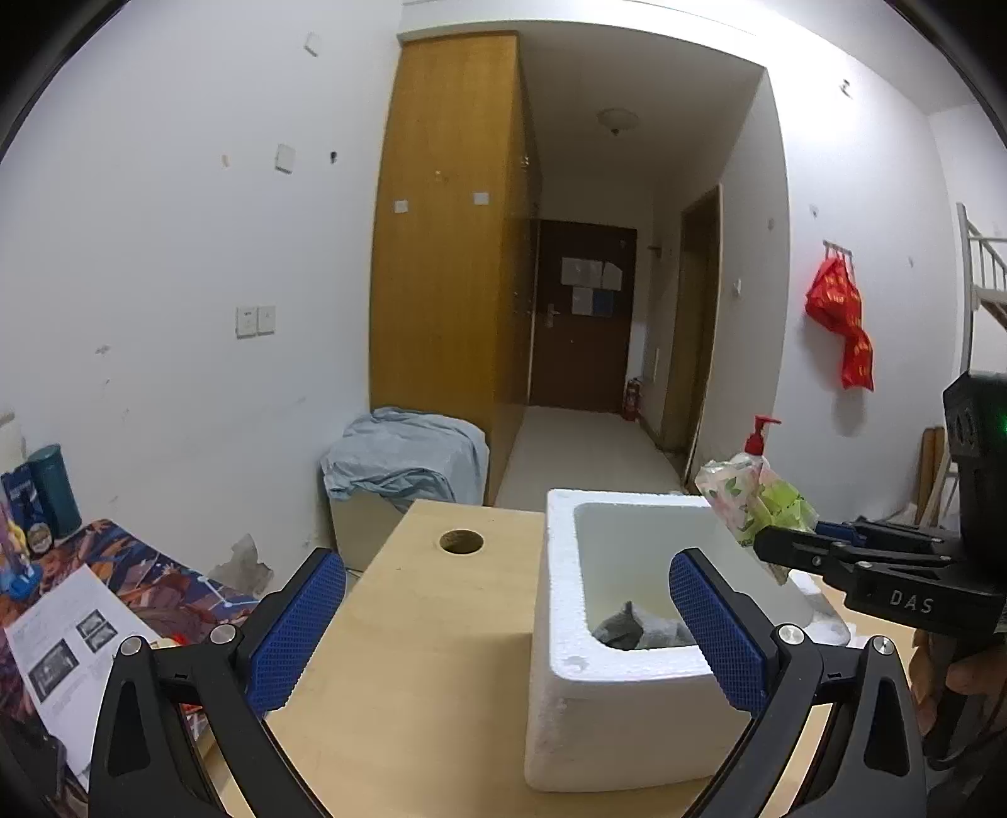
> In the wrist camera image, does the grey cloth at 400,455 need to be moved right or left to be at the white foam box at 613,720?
right
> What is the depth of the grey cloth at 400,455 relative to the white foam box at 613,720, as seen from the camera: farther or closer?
farther
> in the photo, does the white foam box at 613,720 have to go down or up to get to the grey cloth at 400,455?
up
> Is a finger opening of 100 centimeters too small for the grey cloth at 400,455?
no
